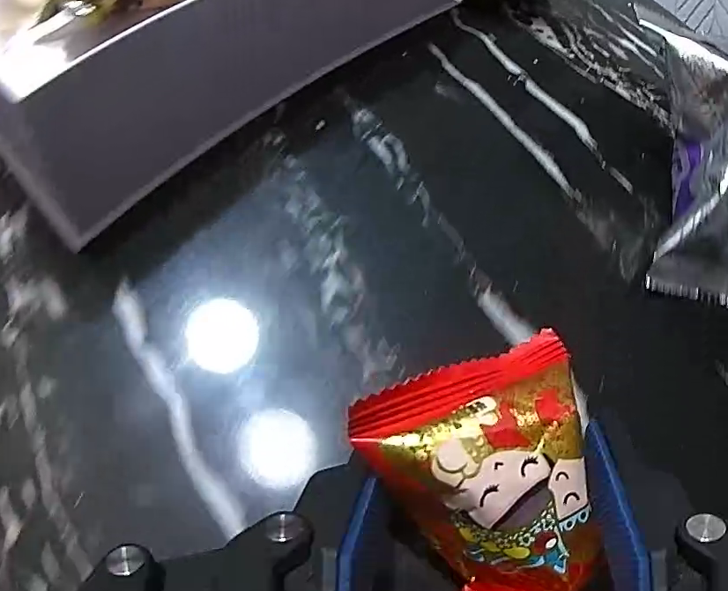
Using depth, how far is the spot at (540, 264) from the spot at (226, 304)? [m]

0.099

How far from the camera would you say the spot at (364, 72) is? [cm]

21.7

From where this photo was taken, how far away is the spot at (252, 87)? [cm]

18.4

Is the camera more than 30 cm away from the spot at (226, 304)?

No

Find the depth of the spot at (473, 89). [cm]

21.7

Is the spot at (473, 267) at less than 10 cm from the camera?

No

